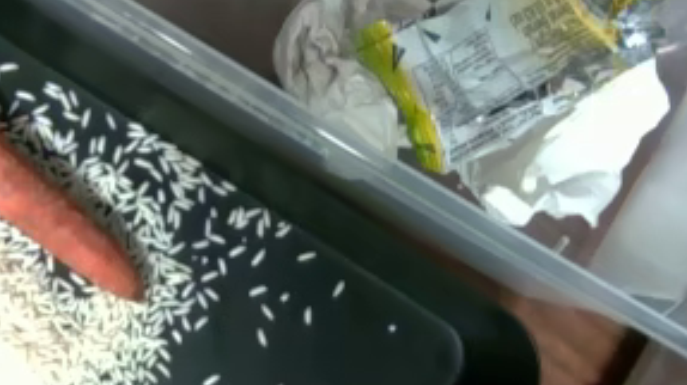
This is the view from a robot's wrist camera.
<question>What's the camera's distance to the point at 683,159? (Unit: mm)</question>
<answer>It's roughly 308 mm from the lens.</answer>
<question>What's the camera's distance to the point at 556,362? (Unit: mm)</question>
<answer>It's roughly 324 mm from the lens.</answer>
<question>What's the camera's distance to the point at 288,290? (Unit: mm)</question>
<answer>It's roughly 293 mm from the lens.</answer>
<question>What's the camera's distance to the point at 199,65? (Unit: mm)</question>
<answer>It's roughly 192 mm from the lens.</answer>
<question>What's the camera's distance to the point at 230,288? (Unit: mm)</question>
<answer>It's roughly 287 mm from the lens.</answer>
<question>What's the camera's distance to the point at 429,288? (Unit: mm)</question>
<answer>It's roughly 301 mm from the lens.</answer>
